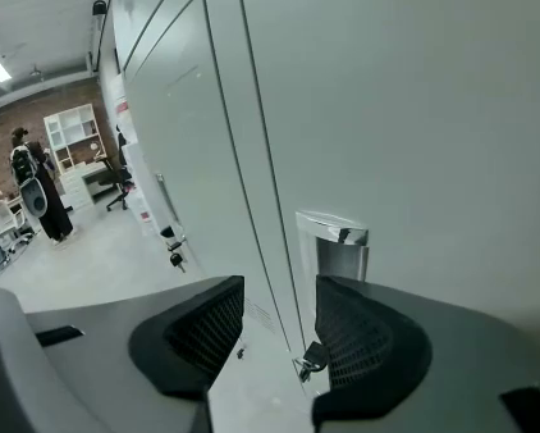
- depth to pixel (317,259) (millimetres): 120
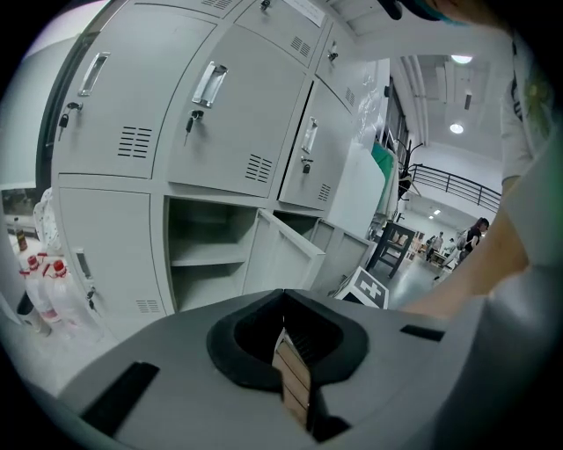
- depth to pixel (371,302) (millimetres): 129
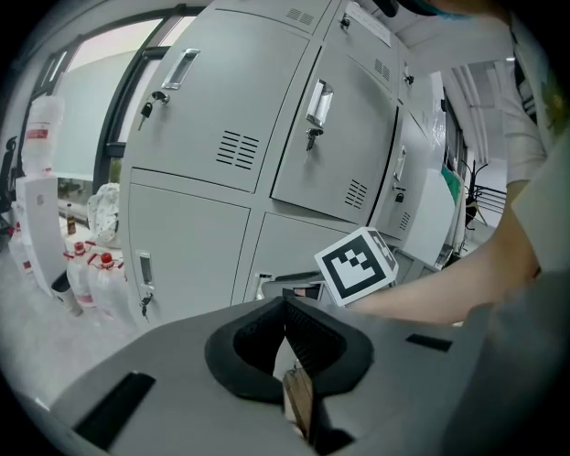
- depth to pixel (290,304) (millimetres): 94
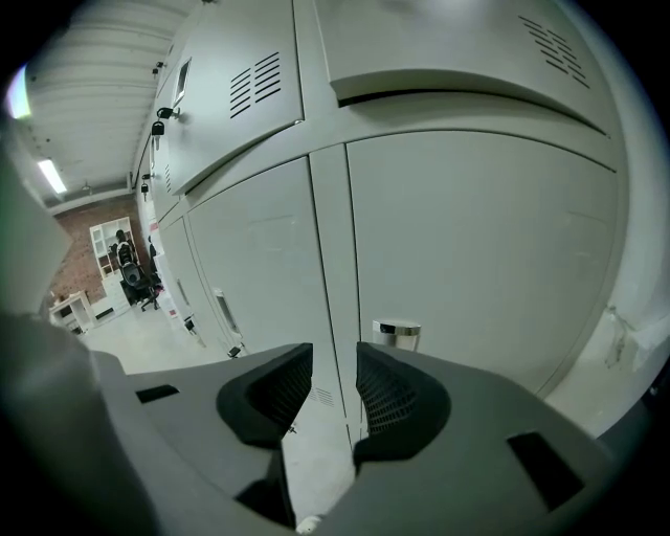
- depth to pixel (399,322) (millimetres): 124
